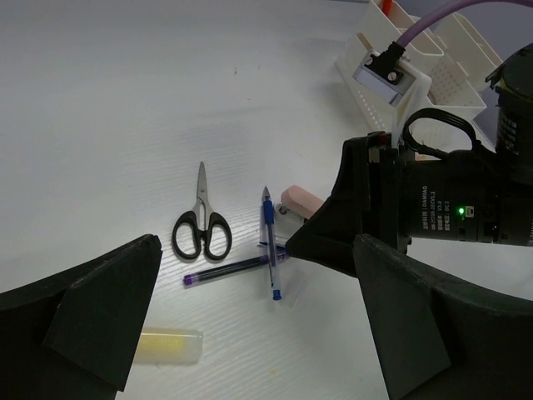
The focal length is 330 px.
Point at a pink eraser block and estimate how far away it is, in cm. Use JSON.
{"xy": [296, 199], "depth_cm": 33.9}
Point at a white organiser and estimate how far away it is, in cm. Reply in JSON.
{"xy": [452, 54], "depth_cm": 49.8}
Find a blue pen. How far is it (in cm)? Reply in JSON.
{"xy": [267, 203], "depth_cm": 35.9}
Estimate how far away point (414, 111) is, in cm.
21.3
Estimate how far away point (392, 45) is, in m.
0.207
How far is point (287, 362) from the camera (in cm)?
29.3
